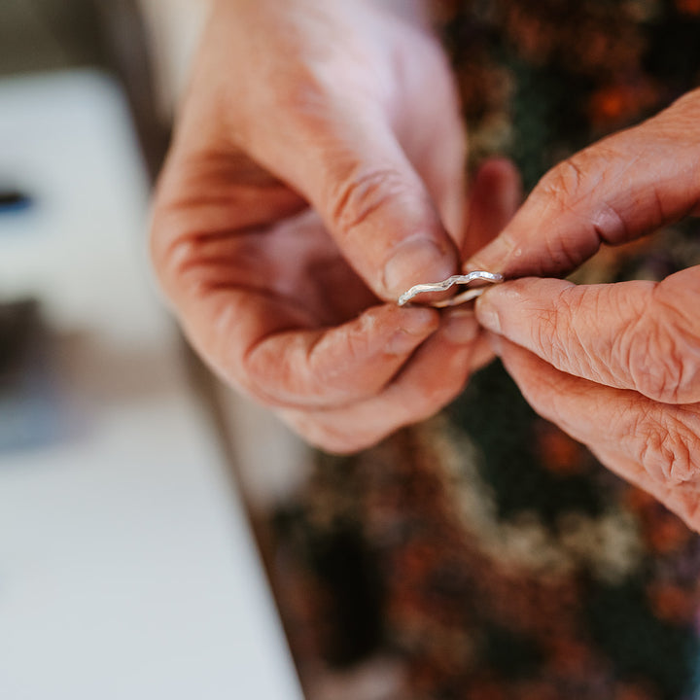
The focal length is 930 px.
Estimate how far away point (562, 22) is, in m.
0.208
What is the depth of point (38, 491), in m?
0.211
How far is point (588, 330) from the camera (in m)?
0.148
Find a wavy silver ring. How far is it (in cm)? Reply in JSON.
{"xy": [450, 283], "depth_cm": 16.4}
